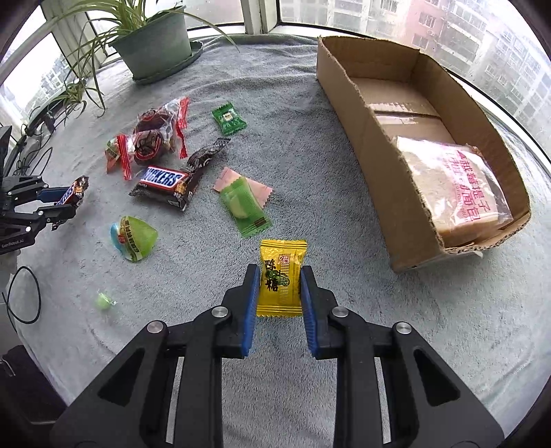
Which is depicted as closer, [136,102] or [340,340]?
[340,340]

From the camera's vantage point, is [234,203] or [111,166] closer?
[234,203]

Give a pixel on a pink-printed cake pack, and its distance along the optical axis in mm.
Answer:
(454, 186), 116 mm

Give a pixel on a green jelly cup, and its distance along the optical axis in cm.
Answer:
(136, 237), 14.5 cm

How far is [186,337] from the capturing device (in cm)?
6.5

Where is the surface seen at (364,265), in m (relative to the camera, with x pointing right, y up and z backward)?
(0.064, -0.035, -0.144)

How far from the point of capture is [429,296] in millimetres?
129

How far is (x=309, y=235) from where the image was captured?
15.5 centimetres

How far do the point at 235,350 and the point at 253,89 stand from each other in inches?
10.32

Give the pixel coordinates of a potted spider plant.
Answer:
[155,44]

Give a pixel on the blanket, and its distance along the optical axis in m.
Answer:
[344,224], 0.157 m

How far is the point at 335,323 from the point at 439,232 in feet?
0.322

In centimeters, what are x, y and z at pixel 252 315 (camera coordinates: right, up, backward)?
(-1.0, -4.0, -7.9)

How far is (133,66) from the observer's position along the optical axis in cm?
23.2

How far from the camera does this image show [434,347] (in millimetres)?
111

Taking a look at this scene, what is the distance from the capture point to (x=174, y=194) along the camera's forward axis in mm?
156

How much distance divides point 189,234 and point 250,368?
114 mm

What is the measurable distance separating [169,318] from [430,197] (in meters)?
0.210

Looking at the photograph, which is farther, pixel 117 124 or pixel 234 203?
pixel 117 124

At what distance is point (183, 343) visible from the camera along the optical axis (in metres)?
0.061

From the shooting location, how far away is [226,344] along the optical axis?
63mm

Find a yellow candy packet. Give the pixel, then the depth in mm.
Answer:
(280, 277), 111 mm

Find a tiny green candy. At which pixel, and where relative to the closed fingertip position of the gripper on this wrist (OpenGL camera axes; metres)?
(103,301), offset (-0.158, -0.039, -0.003)
